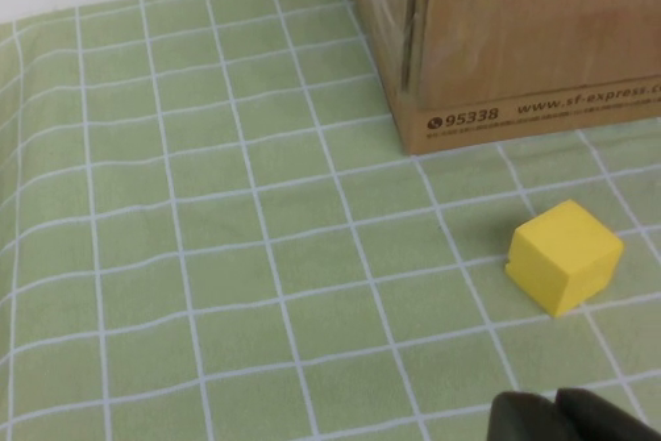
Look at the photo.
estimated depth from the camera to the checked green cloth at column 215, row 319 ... 16.5 inches.
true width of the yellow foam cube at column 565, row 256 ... 1.9 inches.
